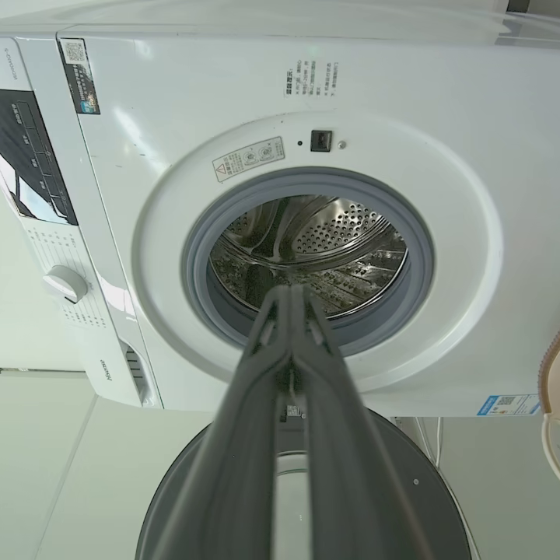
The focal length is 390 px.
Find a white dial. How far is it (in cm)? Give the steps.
Location: (65, 285)
Edges: (50, 269), (80, 299)
Apparent span = √((80 − 50)² + (299 − 269)²) = 42 px
Real span ≈ 5.5 cm
Distance from the camera = focal length × real span ÷ apparent span = 390 × 5.5 ÷ 42 = 51.1 cm
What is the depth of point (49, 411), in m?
1.45
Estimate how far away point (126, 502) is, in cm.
116.9
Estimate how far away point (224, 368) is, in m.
0.66
